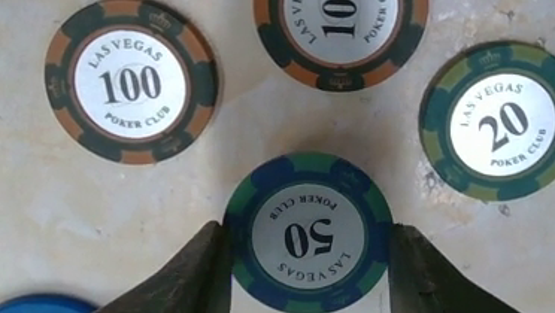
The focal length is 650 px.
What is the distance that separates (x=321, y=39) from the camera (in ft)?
0.490

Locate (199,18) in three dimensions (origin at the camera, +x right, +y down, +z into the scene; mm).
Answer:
(-18, -32, 151)

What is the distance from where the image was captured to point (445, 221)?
0.164 meters

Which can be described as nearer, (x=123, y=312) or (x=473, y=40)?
(x=123, y=312)

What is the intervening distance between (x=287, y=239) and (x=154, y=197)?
1.52 inches

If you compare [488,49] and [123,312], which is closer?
[123,312]

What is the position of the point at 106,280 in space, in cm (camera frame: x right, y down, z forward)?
(-4.5, 3.3, 17.5)

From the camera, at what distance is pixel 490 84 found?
0.491 ft

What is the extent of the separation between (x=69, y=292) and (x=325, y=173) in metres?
0.081

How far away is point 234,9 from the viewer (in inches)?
5.90

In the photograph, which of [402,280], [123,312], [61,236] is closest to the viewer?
[123,312]

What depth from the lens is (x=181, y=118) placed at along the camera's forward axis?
0.158 m

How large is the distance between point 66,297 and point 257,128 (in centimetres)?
7.0

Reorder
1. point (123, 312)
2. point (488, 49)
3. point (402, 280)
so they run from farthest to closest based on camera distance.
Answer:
point (488, 49) > point (402, 280) > point (123, 312)

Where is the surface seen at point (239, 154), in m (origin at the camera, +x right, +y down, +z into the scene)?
(-0.009, -0.001, 0.161)

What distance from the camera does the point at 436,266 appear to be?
0.112 metres

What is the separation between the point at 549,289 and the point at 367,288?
5.6 cm

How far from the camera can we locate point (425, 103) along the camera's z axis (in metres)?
0.154

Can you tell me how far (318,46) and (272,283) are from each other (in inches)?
2.22

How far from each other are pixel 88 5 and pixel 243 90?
0.132 feet

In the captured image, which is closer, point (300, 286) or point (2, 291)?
point (300, 286)

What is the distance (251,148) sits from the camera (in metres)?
0.161

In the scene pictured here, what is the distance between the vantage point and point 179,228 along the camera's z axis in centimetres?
16.9
